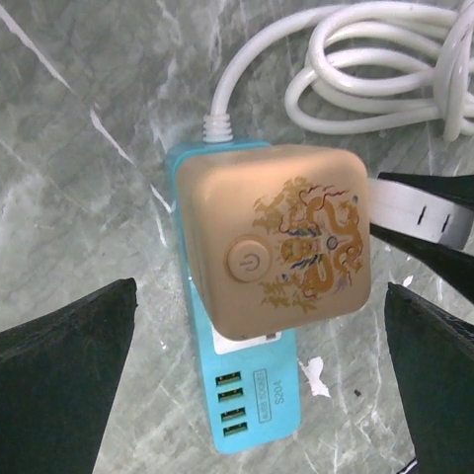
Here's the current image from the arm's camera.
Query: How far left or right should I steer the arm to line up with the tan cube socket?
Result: Right: 0.5 centimeters.
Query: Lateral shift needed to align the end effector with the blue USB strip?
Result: Left: 0.7 centimeters.
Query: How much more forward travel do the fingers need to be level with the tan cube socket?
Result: 0.8 centimeters.
